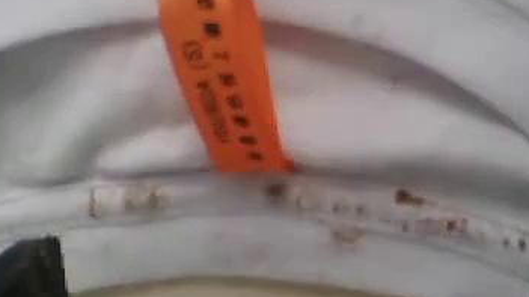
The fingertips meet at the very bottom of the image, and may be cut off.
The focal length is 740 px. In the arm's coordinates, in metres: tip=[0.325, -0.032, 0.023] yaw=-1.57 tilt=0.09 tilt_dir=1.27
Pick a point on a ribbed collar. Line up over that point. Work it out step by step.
Ribbed collar: pixel (415, 3)
Spot straight below the gripper: (315, 182)
Error right in the image ≈ 0.019 m
Error up in the image ≈ 0.039 m
Image right, in the arm's axes = (cos(yaw), sin(yaw)) = (cos(-1.57), sin(-1.57)) = (0.001, -1.000)
Image up, in the arm's axes = (-sin(yaw), cos(yaw)) = (1.000, 0.001)
Move = error right × image right + error up × image up = 0.019 × (0.001, -1.000) + 0.039 × (1.000, 0.001) = (0.039, -0.019) m
Goal = tip + move = (0.325, -0.032) + (0.039, -0.019) = (0.364, -0.051) m
Length of the move = √(0.039² + (-0.019)²) = 0.043 m
Lined up already (within 0.02 m)? 0.043 ≥ 0.02, so no
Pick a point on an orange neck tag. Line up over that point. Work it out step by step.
Orange neck tag: pixel (220, 79)
Spot straight below the gripper: (315, 182)
Error right in the image ≈ -0.017 m
Error up in the image ≈ 0.027 m
Image right, in the arm's axes = (cos(yaw), sin(yaw)) = (cos(-1.57), sin(-1.57)) = (0.001, -1.000)
Image up, in the arm's axes = (-sin(yaw), cos(yaw)) = (1.000, 0.001)
Move = error right × image right + error up × image up = -0.017 × (0.001, -1.000) + 0.027 × (1.000, 0.001) = (0.027, 0.017) m
Goal = tip + move = (0.325, -0.032) + (0.027, 0.017) = (0.352, -0.015) m
Length of the move = √(0.027² + 0.017²) = 0.032 m
Lined up already (within 0.02 m)? 0.032 ≥ 0.02, so no
